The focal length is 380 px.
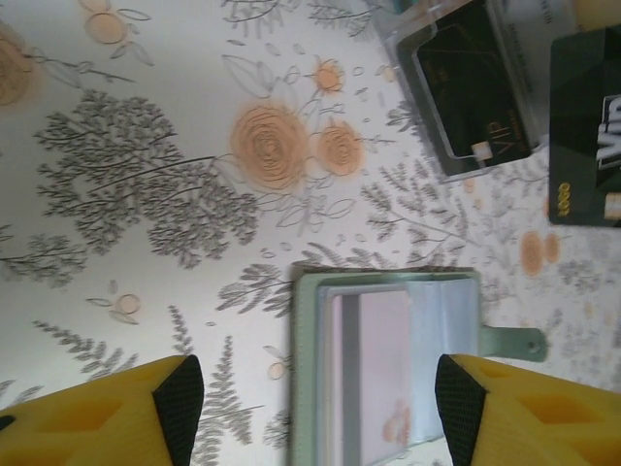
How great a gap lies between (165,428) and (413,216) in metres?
0.19

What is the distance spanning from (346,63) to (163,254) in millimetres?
141

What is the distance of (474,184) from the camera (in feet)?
0.91

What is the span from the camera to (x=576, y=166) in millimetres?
175

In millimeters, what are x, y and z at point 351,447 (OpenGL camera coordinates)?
(19, -105, -185)

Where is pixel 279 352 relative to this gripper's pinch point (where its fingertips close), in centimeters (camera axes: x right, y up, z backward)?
(-1.8, -2.2, -8.3)

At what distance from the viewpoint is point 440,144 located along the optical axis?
0.24m

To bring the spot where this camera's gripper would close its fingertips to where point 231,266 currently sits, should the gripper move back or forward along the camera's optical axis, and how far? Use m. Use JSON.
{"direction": "forward", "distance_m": 0.071}

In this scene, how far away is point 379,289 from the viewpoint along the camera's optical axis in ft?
0.66

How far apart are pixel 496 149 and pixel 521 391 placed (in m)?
0.18

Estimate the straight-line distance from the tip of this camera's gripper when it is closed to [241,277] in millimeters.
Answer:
82

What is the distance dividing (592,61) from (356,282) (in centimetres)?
14.7

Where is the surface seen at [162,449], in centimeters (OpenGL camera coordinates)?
(-2.9, -4.1, -7.1)

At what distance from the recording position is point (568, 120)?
0.574ft

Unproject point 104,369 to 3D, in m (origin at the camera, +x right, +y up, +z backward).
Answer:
(-0.075, -0.049, -0.135)

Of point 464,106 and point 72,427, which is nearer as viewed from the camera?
point 72,427

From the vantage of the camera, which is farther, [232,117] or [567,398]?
[232,117]

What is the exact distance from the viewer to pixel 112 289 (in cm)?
13.7

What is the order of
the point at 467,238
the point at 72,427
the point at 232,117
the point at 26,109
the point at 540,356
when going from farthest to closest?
the point at 467,238
the point at 540,356
the point at 232,117
the point at 26,109
the point at 72,427

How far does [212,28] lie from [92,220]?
96mm

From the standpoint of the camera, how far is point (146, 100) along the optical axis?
0.478ft

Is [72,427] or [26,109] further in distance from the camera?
[26,109]

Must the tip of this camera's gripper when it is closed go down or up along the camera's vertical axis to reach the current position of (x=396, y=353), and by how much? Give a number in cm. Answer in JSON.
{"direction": "down", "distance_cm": 3.2}

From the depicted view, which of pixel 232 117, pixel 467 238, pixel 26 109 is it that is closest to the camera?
pixel 26 109

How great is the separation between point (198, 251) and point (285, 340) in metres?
0.06

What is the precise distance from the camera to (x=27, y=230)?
12.3cm

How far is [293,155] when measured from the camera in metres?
0.18
